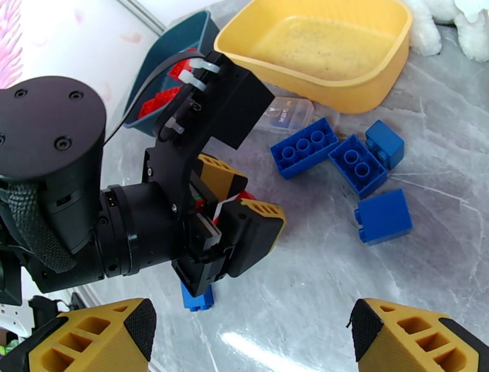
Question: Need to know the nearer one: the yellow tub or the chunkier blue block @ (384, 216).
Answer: the chunkier blue block

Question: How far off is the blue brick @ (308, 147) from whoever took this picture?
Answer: approximately 23.5cm

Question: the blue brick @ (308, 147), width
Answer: approximately 3.6cm

